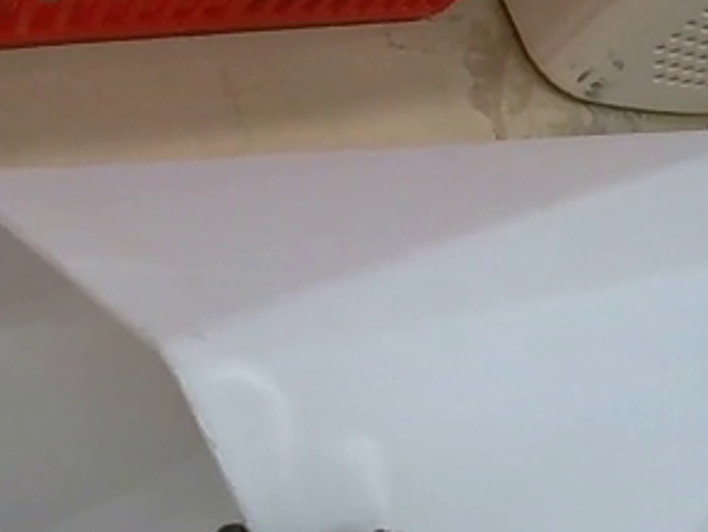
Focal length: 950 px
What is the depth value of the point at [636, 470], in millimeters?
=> 183mm, roughly.
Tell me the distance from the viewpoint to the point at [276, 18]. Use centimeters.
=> Maybe 42.8cm.
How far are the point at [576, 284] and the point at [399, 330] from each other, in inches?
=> Somewhere around 2.0in.
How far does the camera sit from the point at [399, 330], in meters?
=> Roughly 0.165m.
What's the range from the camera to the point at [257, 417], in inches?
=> Its depth is about 5.6in.
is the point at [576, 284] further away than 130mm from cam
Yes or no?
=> Yes.
